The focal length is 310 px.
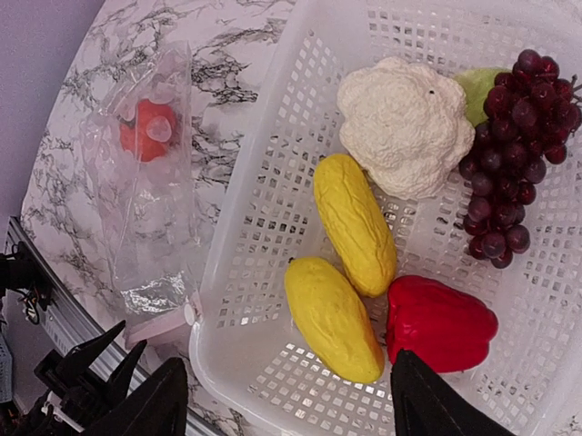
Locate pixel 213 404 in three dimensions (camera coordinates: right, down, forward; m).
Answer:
(-0.085, 0.229, 0.326)

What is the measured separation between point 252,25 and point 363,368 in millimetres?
402

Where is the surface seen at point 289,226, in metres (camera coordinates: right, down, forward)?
(0.005, 0.009, 0.267)

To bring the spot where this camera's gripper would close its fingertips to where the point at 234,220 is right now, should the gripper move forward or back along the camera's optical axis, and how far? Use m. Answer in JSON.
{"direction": "forward", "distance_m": 0.123}

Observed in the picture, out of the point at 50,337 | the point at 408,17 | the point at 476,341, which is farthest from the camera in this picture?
the point at 50,337

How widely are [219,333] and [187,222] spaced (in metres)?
0.17

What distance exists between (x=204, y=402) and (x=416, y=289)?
28.9 centimetres

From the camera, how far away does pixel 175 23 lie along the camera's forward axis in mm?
415

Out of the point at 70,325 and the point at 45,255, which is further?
the point at 45,255

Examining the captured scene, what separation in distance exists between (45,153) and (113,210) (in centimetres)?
32.3

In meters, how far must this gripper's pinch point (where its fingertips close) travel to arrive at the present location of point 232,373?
0.15

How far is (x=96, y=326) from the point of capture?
0.42 metres

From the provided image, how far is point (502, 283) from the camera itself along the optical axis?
22.6cm

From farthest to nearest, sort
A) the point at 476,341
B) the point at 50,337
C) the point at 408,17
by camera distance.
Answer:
the point at 50,337, the point at 408,17, the point at 476,341

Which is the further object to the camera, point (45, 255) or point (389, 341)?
point (45, 255)

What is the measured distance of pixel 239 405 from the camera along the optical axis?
0.662 ft

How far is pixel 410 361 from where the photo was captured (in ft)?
0.27

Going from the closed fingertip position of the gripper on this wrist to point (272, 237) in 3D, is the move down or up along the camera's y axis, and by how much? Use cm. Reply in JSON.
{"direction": "up", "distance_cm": 3.4}

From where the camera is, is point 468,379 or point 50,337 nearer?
point 468,379

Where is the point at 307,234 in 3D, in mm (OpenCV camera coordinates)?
(22, 18, 287)

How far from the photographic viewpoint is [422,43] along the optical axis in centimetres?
22.7

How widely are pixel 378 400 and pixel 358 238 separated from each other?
13.7 cm

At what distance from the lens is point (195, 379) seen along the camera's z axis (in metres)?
0.34

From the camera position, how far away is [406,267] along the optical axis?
0.26 meters

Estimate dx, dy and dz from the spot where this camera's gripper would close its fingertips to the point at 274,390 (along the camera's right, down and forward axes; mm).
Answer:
(-8, 84, 125)

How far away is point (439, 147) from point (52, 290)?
652 millimetres

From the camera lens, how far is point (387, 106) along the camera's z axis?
20.6 centimetres
